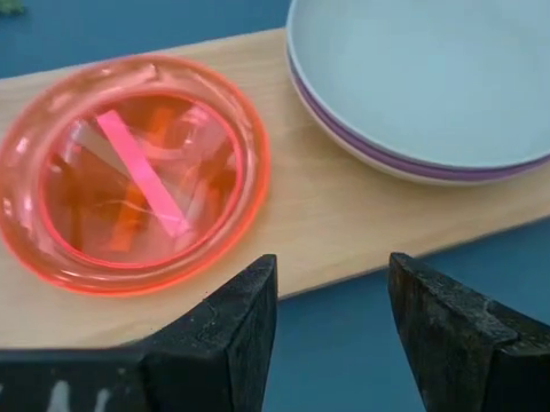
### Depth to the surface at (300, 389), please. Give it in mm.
229

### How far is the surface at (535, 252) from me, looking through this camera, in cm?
28.1

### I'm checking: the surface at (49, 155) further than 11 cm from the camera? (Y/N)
Y

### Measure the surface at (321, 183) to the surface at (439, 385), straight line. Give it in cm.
17.8

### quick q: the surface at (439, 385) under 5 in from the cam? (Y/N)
Y

